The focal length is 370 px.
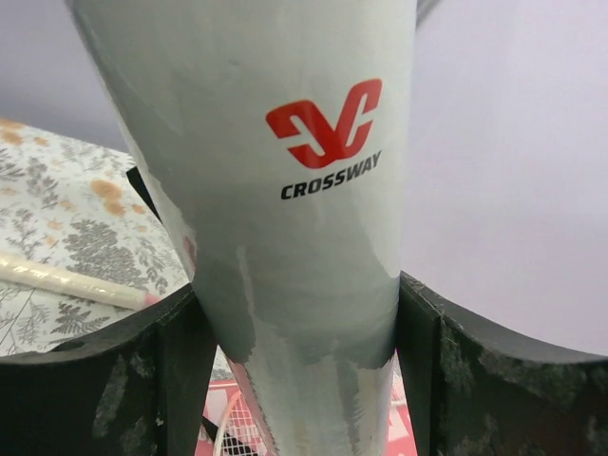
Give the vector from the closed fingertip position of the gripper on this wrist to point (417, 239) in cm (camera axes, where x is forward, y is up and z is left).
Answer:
(58.2, 0.4, -21.7)

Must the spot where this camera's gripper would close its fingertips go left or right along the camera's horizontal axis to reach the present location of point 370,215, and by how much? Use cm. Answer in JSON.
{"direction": "right", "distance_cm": 1.7}

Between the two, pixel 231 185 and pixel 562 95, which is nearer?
pixel 231 185

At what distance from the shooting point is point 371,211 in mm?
91

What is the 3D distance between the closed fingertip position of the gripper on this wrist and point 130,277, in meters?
0.412

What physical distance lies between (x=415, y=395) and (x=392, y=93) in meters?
0.088

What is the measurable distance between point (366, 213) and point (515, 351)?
0.042 meters

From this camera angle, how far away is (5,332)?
353 mm

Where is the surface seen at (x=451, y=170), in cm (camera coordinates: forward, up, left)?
(69.6, 11.6, -27.0)

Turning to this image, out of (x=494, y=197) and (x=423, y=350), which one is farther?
(x=494, y=197)

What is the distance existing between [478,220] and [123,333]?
2.176ft

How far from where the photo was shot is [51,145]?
57.2cm

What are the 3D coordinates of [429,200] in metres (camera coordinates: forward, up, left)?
(0.719, 0.060, -0.236)

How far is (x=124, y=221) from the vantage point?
0.553m

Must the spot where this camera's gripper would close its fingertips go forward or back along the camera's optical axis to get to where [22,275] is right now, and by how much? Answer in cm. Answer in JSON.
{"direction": "forward", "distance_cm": 23.4}

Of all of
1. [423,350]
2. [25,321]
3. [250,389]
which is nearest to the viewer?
[423,350]

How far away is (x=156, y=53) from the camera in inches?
2.54

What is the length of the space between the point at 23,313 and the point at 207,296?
1.245 feet

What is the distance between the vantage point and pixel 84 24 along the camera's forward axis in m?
0.066

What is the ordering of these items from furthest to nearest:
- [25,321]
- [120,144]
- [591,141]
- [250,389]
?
[120,144] > [591,141] > [25,321] > [250,389]

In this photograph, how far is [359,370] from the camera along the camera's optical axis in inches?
4.69

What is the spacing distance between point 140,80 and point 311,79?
0.104 ft

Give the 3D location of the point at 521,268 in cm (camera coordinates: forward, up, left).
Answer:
(59.5, -5.8, -34.4)

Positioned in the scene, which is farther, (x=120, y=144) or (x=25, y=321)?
(x=120, y=144)

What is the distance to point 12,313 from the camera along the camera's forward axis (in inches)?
14.48

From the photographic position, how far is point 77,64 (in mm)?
587
